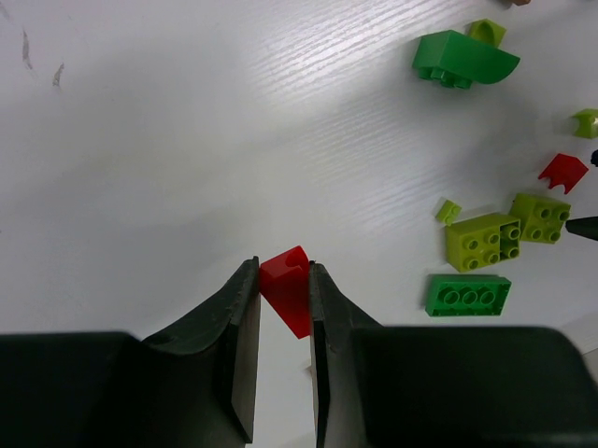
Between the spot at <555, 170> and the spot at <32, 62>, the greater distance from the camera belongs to the spot at <555, 170>.
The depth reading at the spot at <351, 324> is 8.3 cm.
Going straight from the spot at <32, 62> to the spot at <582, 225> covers 32.7 cm.
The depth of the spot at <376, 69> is 22.1 cm.
